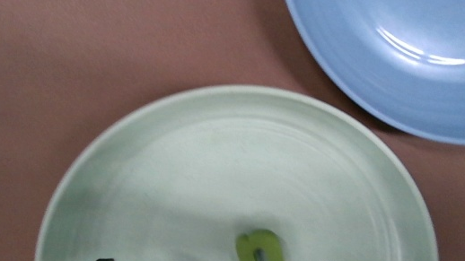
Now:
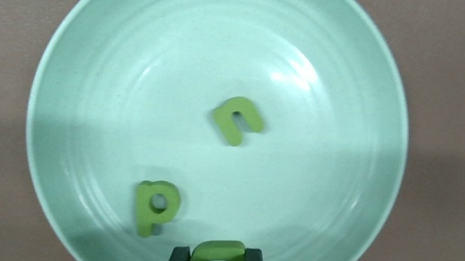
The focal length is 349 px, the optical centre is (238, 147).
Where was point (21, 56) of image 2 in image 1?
[61, 126]
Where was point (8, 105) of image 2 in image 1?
[33, 169]
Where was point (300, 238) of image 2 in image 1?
out of view
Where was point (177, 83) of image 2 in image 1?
[208, 198]
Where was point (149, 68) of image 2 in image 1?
[185, 176]
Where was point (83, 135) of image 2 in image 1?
[99, 225]
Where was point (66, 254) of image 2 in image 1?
out of view
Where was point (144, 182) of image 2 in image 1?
out of view
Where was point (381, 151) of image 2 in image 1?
out of view
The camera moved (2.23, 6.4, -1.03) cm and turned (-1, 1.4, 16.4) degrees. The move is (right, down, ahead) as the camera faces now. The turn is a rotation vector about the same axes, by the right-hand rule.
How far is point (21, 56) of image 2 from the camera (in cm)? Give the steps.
Same point in image 1: (61, 126)
Lens distortion: small
With the camera's turn undone = (61, 126) rotated by (1, -1.4, -16.4) degrees = (51, 172)
Shift in y = 172 - 56 = 116 px
Pixels from centre = 172 - 147 = 25 px
Depth = (focal length × move down - pixels from centre × move ahead) / shift = (349 × 6.4 - 25 × (-1.03)) / 116 = (2233.6 - (-25.75)) / 116 = 2259.35 / 116 = 19.5 cm
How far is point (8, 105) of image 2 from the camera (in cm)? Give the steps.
Same point in image 1: (33, 169)
Lens distortion: small
With the camera's turn undone = (33, 169) rotated by (1, -1.4, -16.4) degrees = (36, 222)
Shift in y = 222 - 105 = 117 px
Pixels from centre = 222 - 147 = 75 px
Depth = (focal length × move down - pixels from centre × move ahead) / shift = (349 × 6.4 - 75 × (-1.03)) / 117 = (2233.6 - (-77.25)) / 117 = 2310.85 / 117 = 19.8 cm
